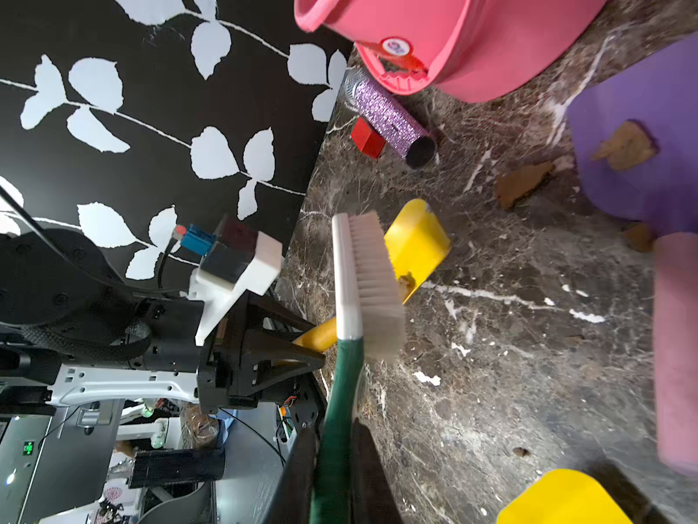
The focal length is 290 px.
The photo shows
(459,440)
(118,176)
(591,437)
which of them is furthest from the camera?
(118,176)

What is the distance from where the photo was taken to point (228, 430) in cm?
73.1

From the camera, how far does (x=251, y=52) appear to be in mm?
580

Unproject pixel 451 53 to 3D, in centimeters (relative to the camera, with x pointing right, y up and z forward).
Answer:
(6.6, 12.7, 20.0)

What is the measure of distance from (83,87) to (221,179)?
256mm

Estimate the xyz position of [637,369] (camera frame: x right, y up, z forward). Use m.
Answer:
(0.156, -0.055, 0.169)

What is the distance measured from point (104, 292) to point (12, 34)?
0.573 metres

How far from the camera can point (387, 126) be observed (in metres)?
0.358

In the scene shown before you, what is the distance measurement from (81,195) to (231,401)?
0.473 m

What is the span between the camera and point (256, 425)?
594mm

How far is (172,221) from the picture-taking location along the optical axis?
0.607 meters

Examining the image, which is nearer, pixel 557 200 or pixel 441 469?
pixel 557 200

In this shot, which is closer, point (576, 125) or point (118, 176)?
point (576, 125)

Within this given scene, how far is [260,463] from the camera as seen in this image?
54.2cm

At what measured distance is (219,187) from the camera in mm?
628

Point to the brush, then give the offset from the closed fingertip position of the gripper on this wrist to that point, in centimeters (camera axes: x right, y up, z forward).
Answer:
(364,280), offset (1.2, 4.5, 3.5)

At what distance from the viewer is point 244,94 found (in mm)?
596

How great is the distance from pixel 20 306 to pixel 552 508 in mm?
319
